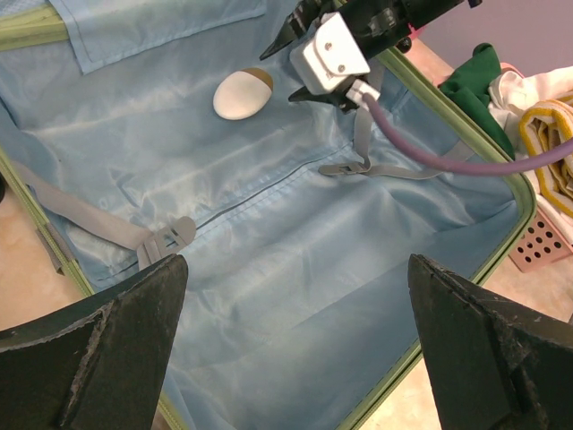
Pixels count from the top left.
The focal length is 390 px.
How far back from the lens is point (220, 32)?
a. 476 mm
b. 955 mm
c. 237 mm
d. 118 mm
a
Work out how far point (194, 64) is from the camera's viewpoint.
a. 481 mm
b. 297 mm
a
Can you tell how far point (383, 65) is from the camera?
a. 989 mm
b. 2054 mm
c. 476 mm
c
